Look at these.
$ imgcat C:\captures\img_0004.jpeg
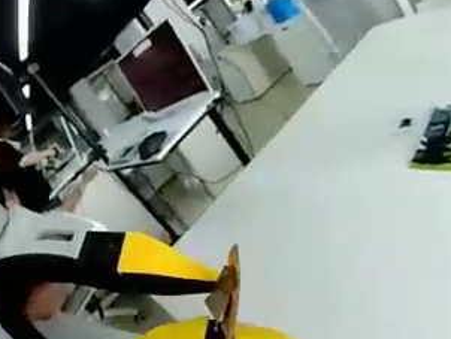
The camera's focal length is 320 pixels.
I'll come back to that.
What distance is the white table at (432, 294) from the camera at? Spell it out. Twenty-two centimetres
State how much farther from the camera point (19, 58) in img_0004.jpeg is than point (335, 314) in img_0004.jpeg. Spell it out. Three hundred twenty-two centimetres
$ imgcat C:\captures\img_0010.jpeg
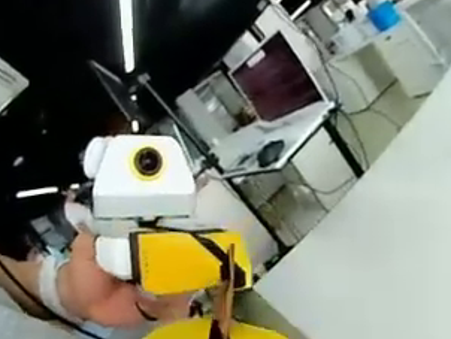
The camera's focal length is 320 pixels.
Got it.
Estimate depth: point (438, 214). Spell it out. Thirty-seven centimetres
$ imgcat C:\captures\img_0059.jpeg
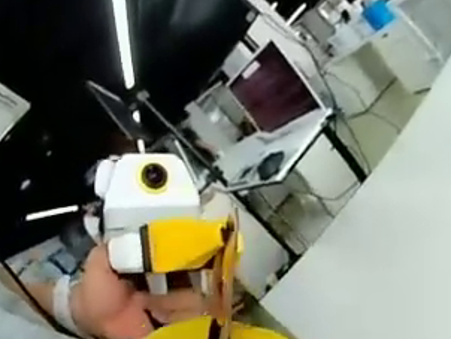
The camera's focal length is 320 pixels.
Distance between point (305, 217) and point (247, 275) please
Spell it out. Seventy centimetres
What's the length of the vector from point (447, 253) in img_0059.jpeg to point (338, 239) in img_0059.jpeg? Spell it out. Twenty-four centimetres
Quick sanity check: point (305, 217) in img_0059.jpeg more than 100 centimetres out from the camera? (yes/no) Yes
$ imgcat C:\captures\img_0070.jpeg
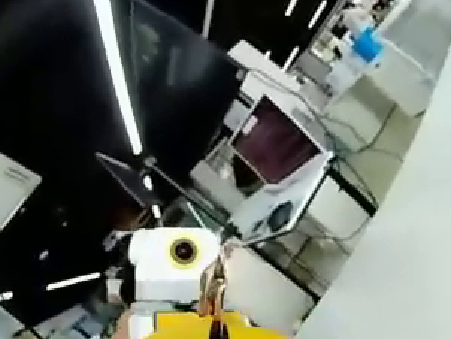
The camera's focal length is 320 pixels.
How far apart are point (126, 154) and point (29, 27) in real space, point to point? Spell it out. Two hundred seventy-four centimetres
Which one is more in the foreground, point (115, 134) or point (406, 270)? Point (406, 270)
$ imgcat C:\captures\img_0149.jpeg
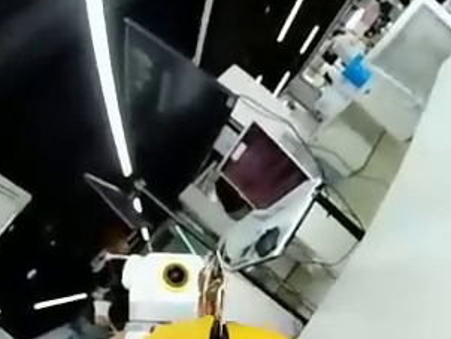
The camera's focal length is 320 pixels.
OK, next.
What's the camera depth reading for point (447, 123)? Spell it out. Sixty-two centimetres
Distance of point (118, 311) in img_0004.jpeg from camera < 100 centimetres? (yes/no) No
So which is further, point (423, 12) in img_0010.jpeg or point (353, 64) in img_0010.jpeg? Point (353, 64) in img_0010.jpeg
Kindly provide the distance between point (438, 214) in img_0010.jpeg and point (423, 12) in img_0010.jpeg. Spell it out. One hundred five centimetres
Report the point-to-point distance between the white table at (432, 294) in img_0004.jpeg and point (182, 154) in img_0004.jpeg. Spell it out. One hundred ninety-three centimetres
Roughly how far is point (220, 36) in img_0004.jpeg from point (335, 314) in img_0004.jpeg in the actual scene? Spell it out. Four hundred twenty-two centimetres
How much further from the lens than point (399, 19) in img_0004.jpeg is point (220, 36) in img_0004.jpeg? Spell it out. Three hundred ten centimetres
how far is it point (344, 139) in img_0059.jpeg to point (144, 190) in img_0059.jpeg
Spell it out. Three hundred thirty-nine centimetres
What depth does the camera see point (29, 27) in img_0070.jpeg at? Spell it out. One hundred eighty-six centimetres
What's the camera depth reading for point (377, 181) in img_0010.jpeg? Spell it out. Fifty-eight centimetres
